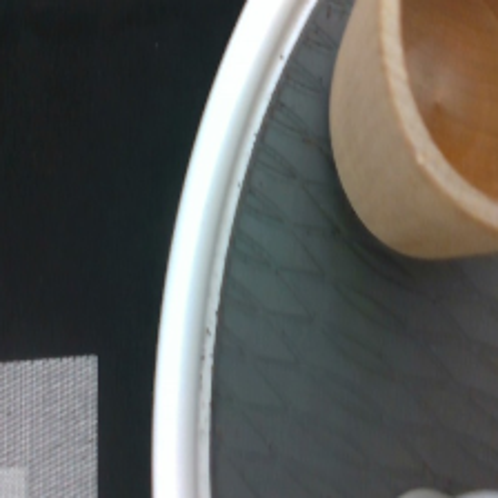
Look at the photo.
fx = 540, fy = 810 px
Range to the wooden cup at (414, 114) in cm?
approx. 10.5cm
